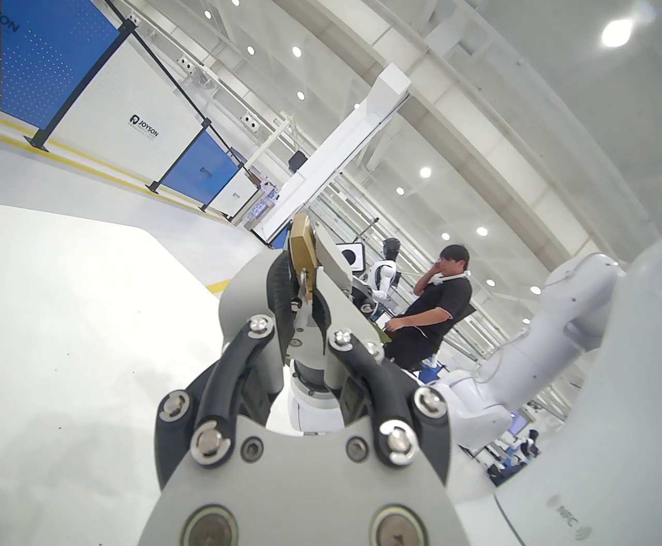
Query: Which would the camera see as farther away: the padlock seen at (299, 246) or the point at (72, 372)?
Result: the point at (72, 372)
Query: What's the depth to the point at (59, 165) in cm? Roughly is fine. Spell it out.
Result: one hundred seventy centimetres
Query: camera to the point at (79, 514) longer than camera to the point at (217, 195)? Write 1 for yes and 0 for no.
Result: 0
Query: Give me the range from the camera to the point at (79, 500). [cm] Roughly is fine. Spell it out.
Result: seventeen centimetres
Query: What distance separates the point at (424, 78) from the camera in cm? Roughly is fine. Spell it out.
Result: three hundred one centimetres
